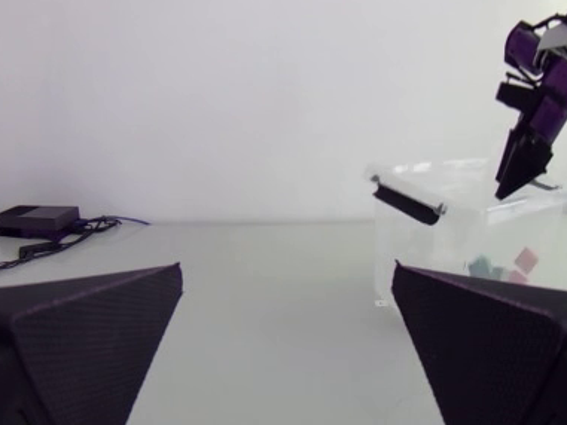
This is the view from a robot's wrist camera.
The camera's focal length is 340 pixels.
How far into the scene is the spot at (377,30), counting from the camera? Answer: The spot at (377,30) appears at a camera distance of 69.0cm.
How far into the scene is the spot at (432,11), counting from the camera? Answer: The spot at (432,11) appears at a camera distance of 67.0cm.
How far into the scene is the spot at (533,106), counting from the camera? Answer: The spot at (533,106) appears at a camera distance of 31.1cm.
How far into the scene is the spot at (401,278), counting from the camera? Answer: The spot at (401,278) appears at a camera distance of 10.6cm.
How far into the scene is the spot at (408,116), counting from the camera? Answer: The spot at (408,116) appears at a camera distance of 74.9cm.
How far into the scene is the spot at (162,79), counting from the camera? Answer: The spot at (162,79) appears at a camera distance of 72.5cm.
